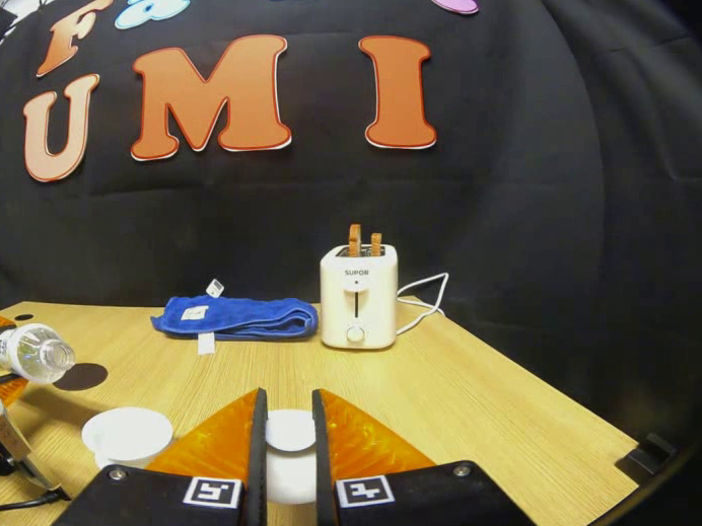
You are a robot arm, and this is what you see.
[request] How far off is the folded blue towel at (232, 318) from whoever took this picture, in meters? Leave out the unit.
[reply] 0.560
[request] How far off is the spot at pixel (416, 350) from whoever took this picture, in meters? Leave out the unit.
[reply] 0.484
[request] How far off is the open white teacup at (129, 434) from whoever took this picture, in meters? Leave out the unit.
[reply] 0.176
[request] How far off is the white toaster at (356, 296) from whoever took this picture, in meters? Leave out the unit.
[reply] 0.471
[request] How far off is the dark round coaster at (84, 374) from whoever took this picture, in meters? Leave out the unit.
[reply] 0.331
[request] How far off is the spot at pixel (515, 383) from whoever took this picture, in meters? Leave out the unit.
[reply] 0.355
